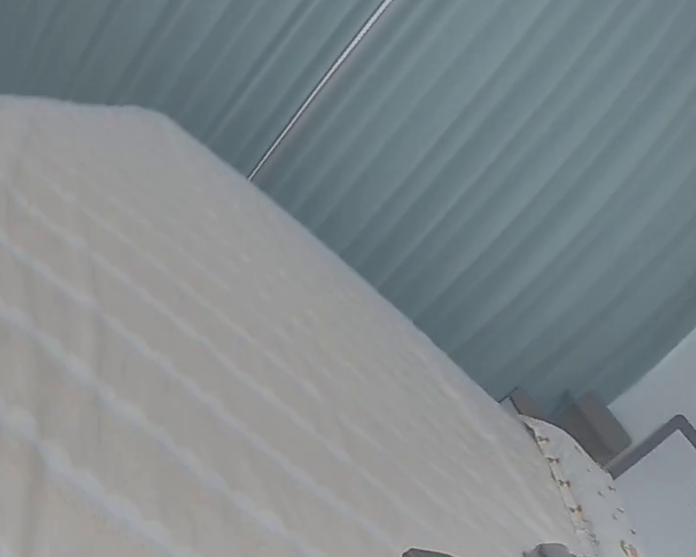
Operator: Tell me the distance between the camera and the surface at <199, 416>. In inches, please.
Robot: 14
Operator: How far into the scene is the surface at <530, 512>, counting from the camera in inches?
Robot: 35
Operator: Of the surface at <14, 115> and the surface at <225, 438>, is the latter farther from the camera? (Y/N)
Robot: N
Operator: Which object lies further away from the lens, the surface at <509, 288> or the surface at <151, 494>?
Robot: surface at <509, 288>
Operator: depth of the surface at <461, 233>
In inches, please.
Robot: 65
